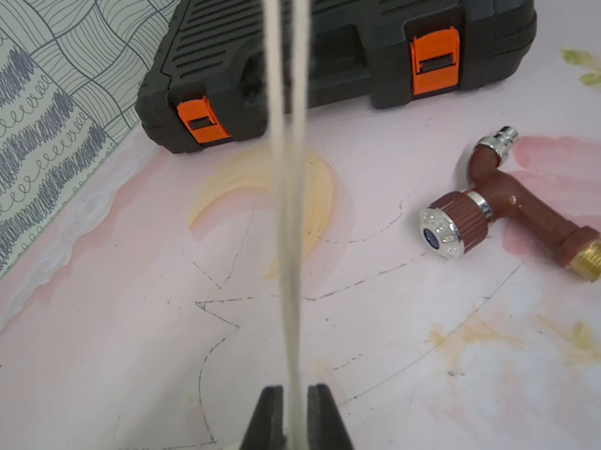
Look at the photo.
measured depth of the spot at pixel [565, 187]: 242 millimetres
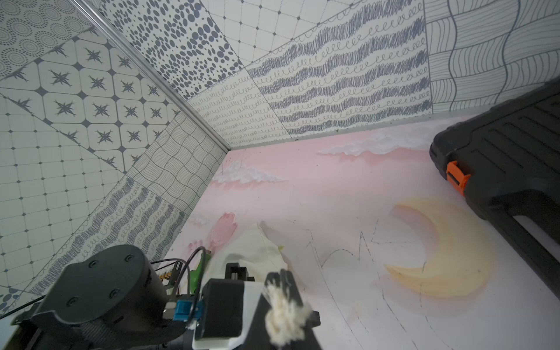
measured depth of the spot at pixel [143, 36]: 636 millimetres
